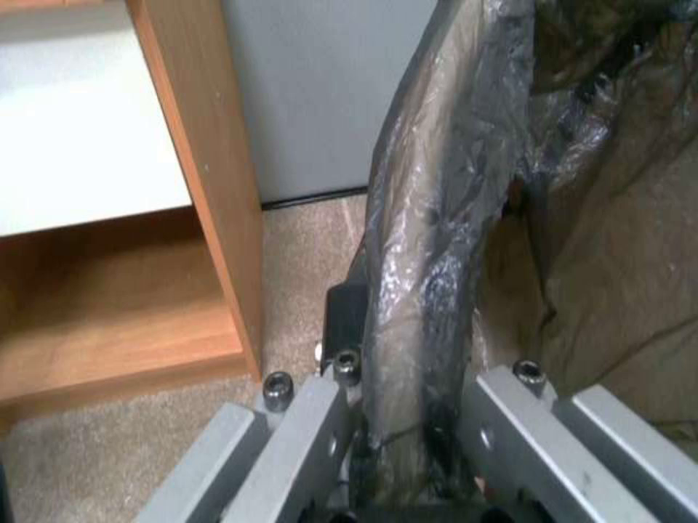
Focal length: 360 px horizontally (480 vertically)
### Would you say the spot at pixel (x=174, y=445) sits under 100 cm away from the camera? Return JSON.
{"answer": true}

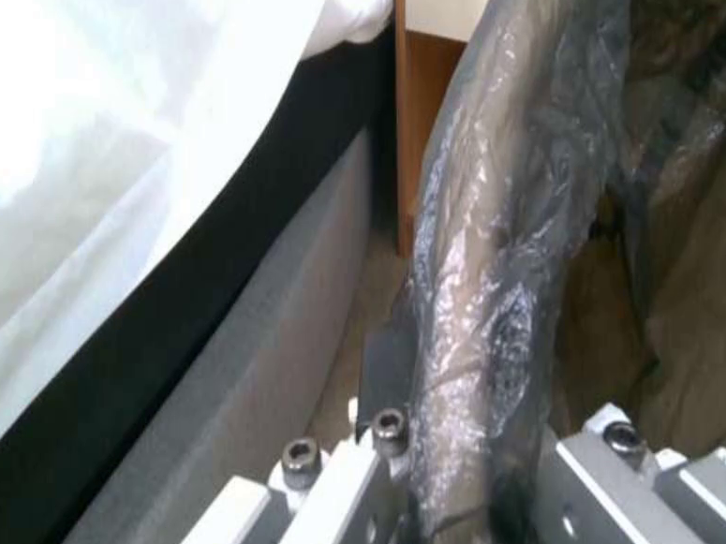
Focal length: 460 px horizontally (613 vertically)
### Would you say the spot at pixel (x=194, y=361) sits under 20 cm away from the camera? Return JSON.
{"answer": false}

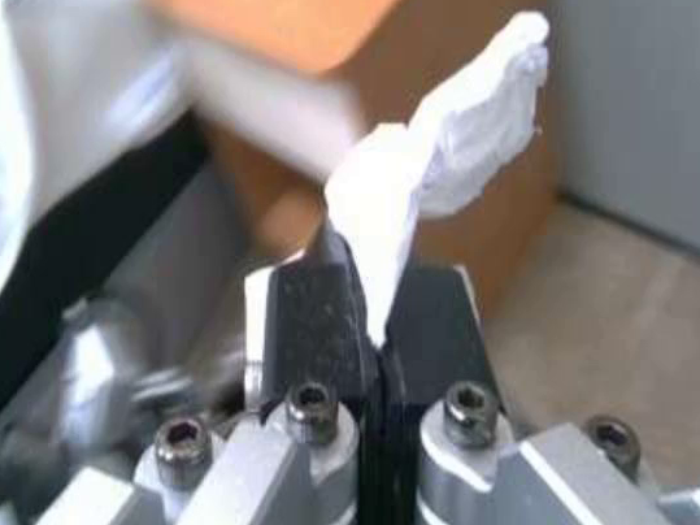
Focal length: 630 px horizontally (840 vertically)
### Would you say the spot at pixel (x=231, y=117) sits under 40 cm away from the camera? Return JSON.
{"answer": false}

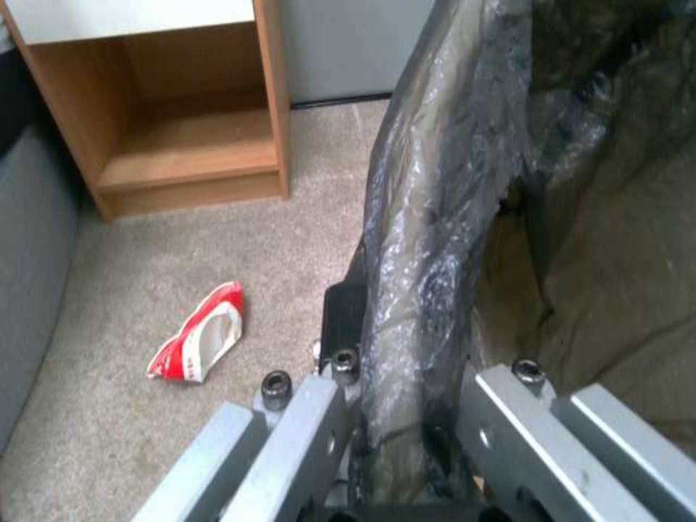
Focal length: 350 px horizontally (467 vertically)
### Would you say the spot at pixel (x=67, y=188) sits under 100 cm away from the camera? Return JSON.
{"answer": true}

